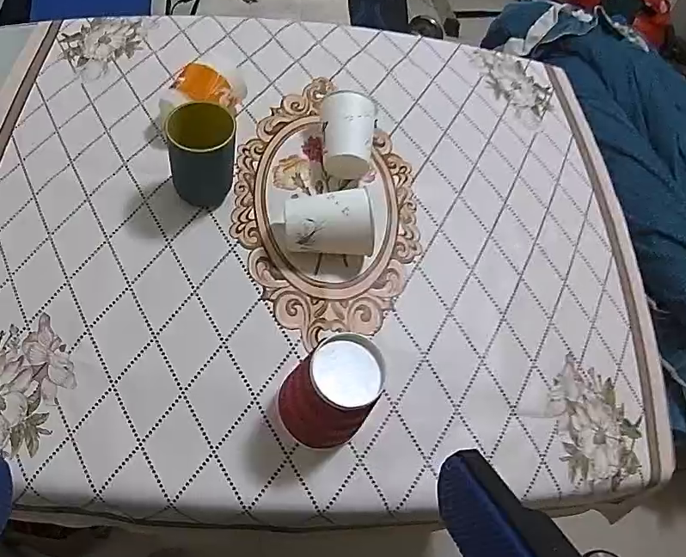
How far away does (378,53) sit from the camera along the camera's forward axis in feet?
2.48

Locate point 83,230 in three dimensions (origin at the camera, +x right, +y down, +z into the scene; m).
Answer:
(-0.277, -0.054, 0.520)

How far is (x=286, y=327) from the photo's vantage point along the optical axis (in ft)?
1.70

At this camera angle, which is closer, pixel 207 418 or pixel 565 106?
pixel 207 418

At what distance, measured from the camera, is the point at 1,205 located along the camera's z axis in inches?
20.16

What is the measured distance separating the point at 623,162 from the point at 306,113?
3.642ft

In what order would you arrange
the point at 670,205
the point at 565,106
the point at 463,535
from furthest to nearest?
the point at 670,205 > the point at 565,106 > the point at 463,535

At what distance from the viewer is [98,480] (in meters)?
0.41

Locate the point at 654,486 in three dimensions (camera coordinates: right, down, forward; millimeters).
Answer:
(397, 239, 528)

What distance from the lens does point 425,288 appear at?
0.57 meters

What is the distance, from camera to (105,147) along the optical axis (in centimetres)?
57.7

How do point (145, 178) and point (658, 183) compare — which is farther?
point (658, 183)

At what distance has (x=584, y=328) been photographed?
1.963 feet

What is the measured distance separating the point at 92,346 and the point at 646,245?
1.31 metres

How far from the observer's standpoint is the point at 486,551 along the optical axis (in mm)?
91

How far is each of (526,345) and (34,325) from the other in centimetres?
52.6

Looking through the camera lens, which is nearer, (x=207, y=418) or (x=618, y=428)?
(x=207, y=418)

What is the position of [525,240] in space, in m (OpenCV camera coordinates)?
(0.233, -0.048, 0.639)

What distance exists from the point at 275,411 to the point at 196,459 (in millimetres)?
86

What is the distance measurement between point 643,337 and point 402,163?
391 millimetres

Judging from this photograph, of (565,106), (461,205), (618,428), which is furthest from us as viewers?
(565,106)

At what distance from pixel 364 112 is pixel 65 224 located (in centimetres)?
36.3

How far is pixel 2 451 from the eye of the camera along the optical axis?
15.50 inches
